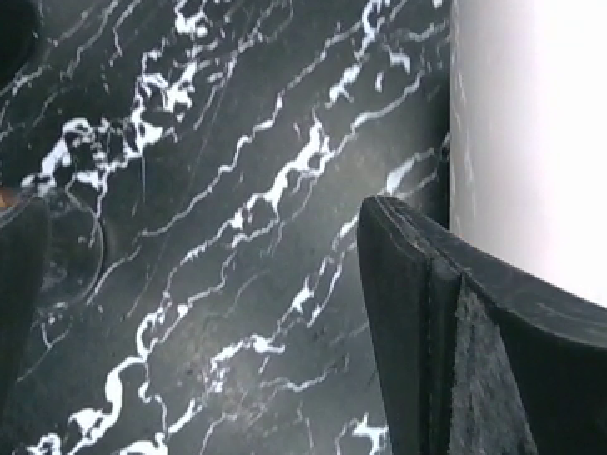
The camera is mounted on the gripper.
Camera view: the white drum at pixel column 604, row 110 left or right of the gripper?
right
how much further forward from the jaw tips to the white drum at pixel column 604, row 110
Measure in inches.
approximately 2.0 inches
